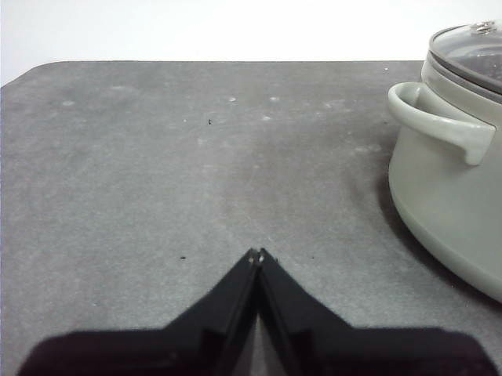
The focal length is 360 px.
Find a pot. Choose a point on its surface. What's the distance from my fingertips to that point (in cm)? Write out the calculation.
Where the fingertips would meet: at (256, 260), depth ≈ 13.3 cm
Pot: at (445, 168), depth ≈ 22.5 cm
Ahead = object depth - fingertip depth = 22.5 - 13.3 = 9.2 cm
Right of the fingertips ≈ 11.8 cm
Down from the fingertips ≈ -3.9 cm
Distance = √(ahead² + right² + down²) = √(9.2² + 11.8² + (-3.9)²) = 15.5 cm
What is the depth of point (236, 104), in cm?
52.8
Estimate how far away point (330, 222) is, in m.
0.312
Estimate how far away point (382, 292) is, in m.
0.251
